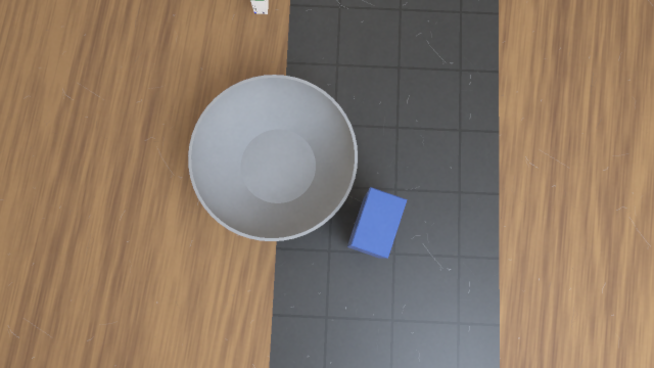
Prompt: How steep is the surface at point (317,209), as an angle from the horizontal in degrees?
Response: 51 degrees.

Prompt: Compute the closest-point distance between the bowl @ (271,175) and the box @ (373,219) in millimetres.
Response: 14 mm.

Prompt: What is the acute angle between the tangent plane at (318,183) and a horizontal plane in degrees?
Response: 40 degrees.

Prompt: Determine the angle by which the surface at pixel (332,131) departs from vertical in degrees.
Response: 38 degrees.

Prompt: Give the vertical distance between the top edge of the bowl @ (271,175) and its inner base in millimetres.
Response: 47 mm.

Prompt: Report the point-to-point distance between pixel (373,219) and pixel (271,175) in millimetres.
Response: 122 mm.

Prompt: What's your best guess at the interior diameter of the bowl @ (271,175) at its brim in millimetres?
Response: 137 mm.

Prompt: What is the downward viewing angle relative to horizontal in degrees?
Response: 82 degrees.

